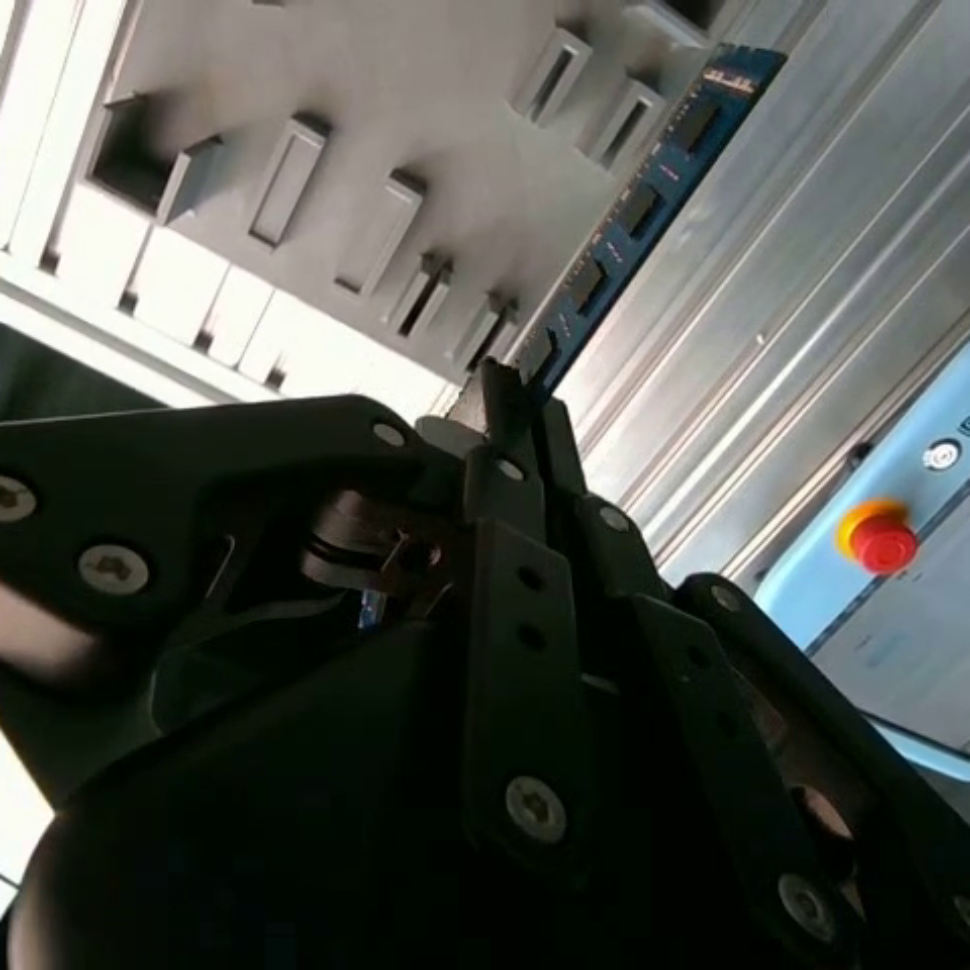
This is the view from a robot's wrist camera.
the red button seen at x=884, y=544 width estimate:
3.1 cm
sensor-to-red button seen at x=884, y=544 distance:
38.4 cm
